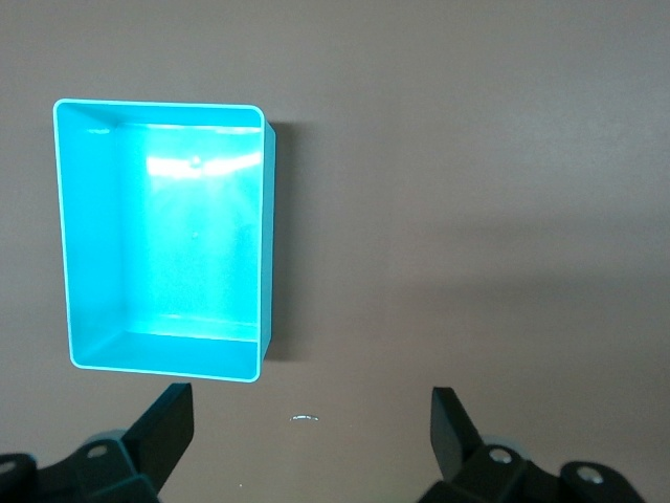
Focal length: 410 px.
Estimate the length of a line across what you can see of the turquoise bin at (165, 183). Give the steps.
Real size: about 24.6 cm
Opposite edges: (62, 237), (271, 242)
Apparent size = sqrt((271 - 62)^2 + (242 - 237)^2) = 209 px
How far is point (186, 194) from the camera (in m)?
0.559
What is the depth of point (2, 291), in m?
0.596
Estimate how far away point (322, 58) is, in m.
0.524
